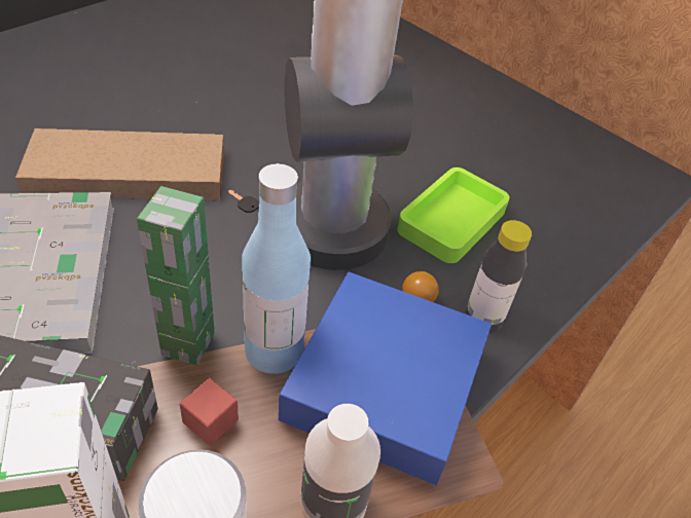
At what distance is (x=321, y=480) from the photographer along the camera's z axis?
516mm

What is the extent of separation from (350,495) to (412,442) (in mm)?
90

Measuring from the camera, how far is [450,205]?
34.85 inches

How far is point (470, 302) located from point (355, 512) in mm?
275

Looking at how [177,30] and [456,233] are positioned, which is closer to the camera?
[456,233]

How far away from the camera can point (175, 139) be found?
2.889 feet

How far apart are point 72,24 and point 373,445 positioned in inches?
35.68

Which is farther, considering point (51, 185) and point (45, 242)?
point (51, 185)

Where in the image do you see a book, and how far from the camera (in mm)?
[31, 268], 721 mm

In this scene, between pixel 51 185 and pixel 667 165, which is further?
pixel 667 165

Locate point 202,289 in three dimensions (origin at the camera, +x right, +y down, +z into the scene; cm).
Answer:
(-13.2, 2.8, 63.5)

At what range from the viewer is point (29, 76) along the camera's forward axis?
0.999 meters

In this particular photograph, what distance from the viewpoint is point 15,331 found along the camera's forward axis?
0.666m

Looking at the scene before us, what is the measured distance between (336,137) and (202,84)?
0.436 m

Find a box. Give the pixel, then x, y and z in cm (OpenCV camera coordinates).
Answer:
[389,372], at (4.1, 10.7, 64.2)

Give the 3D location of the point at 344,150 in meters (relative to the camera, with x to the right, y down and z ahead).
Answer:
(0.000, -0.109, 0.686)

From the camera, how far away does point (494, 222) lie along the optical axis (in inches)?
34.09

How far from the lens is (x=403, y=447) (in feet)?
1.955

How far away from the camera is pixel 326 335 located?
0.665 m
